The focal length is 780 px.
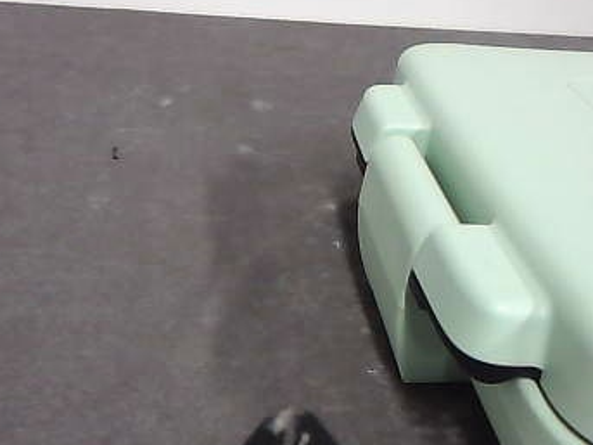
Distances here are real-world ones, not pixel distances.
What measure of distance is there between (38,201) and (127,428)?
0.162 m

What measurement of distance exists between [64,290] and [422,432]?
16.0 cm

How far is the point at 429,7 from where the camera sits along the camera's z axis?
28.21 inches

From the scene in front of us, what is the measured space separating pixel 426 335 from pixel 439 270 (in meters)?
0.045

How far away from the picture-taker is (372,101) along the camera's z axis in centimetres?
34.9

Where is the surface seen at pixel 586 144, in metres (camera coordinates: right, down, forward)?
(0.111, -0.030, 0.303)

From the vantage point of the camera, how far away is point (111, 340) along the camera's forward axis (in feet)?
1.020

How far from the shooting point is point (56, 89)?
51.5 cm

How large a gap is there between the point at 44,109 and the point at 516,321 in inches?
13.97

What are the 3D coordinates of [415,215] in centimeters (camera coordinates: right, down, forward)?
(4.2, -0.2, 27.9)

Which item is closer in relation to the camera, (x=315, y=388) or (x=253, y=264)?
(x=315, y=388)

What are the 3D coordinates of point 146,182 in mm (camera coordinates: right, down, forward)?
(-81, -21, 422)

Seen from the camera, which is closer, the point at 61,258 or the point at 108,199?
the point at 61,258

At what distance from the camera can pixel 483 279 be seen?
0.772ft

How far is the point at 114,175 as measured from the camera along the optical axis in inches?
16.71

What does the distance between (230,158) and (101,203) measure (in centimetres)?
8.9

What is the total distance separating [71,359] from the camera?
0.979ft

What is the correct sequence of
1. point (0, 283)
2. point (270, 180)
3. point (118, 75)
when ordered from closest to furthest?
1. point (0, 283)
2. point (270, 180)
3. point (118, 75)

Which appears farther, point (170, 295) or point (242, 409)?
point (170, 295)

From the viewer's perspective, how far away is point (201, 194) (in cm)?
41.7

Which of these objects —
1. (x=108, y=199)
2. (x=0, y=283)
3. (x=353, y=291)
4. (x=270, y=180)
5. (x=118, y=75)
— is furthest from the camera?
(x=118, y=75)

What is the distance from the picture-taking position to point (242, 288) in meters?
0.349

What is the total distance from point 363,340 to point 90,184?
0.177 m
